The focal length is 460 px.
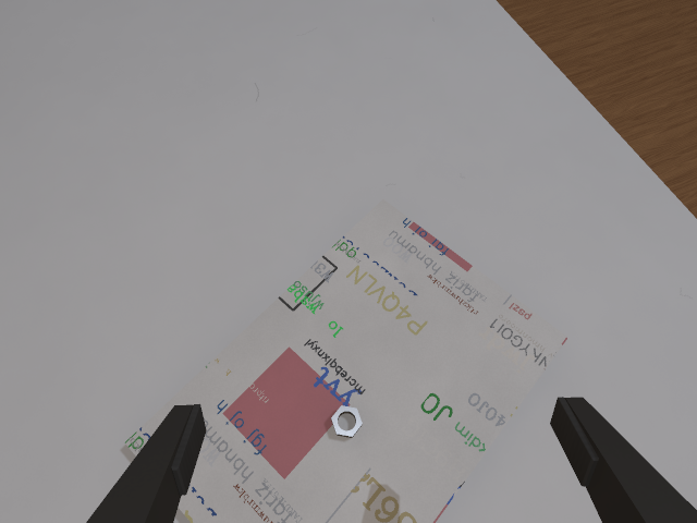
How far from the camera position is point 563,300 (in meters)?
0.26

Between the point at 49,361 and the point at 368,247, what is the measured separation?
180mm

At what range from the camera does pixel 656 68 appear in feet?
5.43

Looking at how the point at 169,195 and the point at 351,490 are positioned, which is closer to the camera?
the point at 351,490

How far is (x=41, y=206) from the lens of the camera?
28.4 cm

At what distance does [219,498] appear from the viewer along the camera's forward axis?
0.20 metres

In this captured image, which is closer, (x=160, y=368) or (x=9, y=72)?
(x=160, y=368)

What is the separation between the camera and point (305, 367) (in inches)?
9.11

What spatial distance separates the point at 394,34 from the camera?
0.36 meters

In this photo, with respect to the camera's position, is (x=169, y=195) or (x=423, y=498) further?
(x=169, y=195)

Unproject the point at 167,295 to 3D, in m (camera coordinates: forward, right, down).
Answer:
(0.259, -0.102, 0.019)

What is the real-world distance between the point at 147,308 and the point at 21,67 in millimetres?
227

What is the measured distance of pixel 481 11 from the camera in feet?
1.23

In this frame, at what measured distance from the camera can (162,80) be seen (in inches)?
13.13

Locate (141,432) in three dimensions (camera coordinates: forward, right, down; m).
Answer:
(0.217, -0.098, 0.080)

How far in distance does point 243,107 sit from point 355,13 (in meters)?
0.13

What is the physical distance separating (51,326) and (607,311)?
1.009ft

